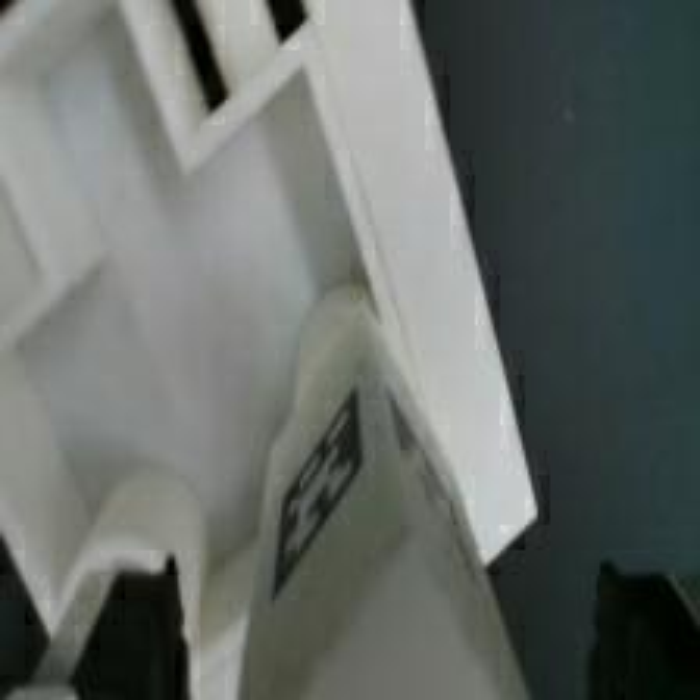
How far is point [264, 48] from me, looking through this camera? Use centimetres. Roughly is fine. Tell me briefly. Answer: Looking through the camera, point [264, 48] is about 12 centimetres away.
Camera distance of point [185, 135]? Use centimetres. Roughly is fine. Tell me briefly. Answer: In this image, the depth of point [185, 135] is roughly 11 centimetres.
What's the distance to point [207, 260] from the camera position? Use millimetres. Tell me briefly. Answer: From the viewpoint of this photo, point [207, 260] is 143 millimetres away.
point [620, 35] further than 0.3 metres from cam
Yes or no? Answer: no
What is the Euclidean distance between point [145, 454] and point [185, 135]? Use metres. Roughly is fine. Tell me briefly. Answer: The segment joining point [145, 454] and point [185, 135] has a length of 0.06 metres.
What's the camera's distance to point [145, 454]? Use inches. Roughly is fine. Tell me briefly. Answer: In this image, the depth of point [145, 454] is roughly 6 inches.
